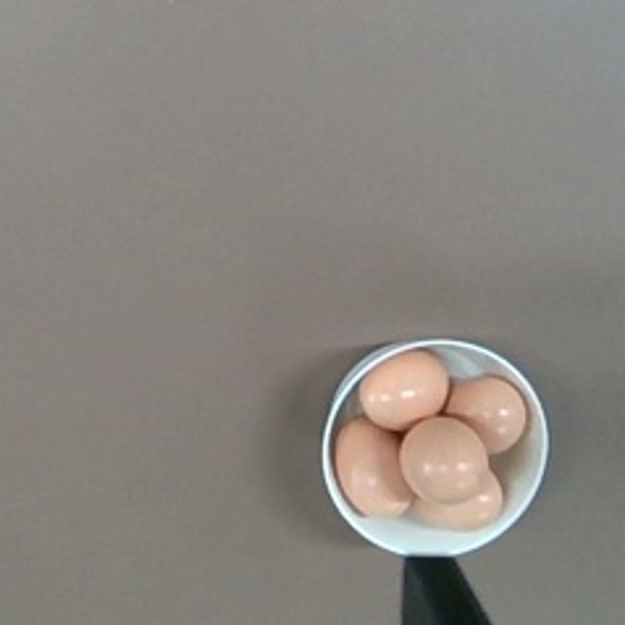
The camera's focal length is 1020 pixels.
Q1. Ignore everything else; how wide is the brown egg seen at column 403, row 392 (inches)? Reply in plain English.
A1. The brown egg seen at column 403, row 392 is roughly 1.4 in across.

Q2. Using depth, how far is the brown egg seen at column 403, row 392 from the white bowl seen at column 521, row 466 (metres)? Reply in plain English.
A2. The 3D distance between the brown egg seen at column 403, row 392 and the white bowl seen at column 521, row 466 comes to 0.083 m.

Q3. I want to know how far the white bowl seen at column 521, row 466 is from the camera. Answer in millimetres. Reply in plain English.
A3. The white bowl seen at column 521, row 466 appears at a camera distance of 546 mm.

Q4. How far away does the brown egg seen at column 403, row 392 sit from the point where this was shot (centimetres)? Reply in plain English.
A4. In this image, the depth of the brown egg seen at column 403, row 392 is roughly 52.7 cm.

